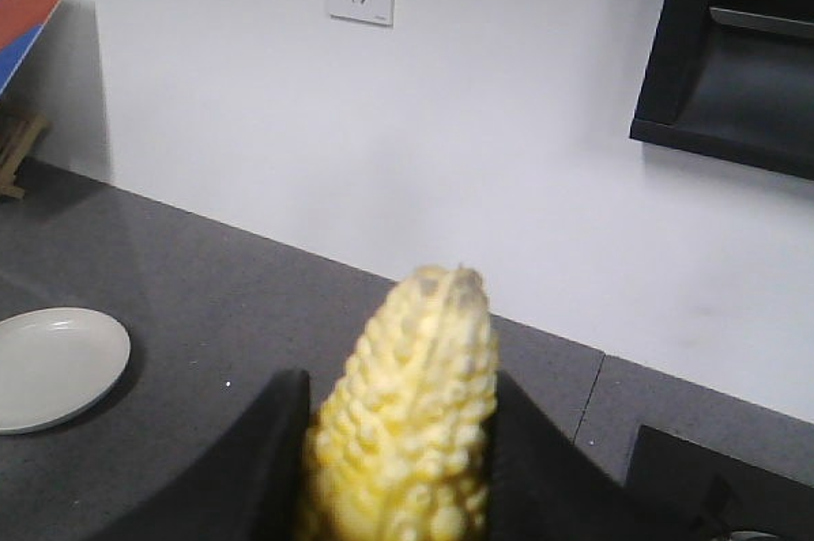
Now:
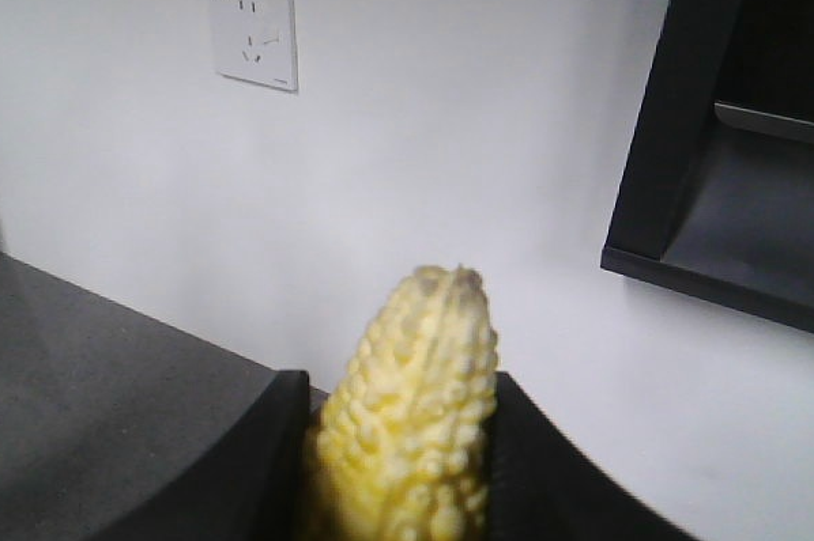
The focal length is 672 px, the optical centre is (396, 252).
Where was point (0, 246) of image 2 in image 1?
[110, 179]
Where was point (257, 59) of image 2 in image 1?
[363, 1]
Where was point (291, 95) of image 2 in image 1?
[388, 30]
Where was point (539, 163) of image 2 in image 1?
[582, 70]
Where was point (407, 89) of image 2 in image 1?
[482, 18]
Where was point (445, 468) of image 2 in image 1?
moved
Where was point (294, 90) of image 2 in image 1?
[390, 25]
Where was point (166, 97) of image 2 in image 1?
[280, 37]
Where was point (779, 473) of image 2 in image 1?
[759, 302]
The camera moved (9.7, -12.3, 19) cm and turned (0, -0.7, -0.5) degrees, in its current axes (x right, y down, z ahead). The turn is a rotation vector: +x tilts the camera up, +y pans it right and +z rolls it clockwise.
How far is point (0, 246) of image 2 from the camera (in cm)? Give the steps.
Match in image 1: (110, 179)
Lens distortion: small
Corrected for the turn = (110, 179) rotated by (0, 0.7, 0.5) degrees = (120, 177)
Shift in x = 120 - 0 = 120 px
Pixels from centre = 120 - 396 = -276 px
Depth = (focal length * move right - pixels from centre * move ahead) / shift = (672 * 9.7 - (-276) * 19) / 120 = (6518.4 - (-5244)) / 120 = 11762.4 / 120 = 98.0 cm
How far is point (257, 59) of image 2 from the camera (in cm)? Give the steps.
Match in image 1: (363, 1)
Lens distortion: small
Corrected for the turn = (363, 1) rotated by (0, 0.7, 0.5) degrees = (373, 1)
Shift in x = 373 - 257 = 116 px
Pixels from centre = 373 - 396 = -23 px
Depth = (focal length * move right - pixels from centre * move ahead) / shift = (672 * 9.7 - (-23) * 19) / 116 = (6518.4 - (-437)) / 116 = 6955.4 / 116 = 60.0 cm
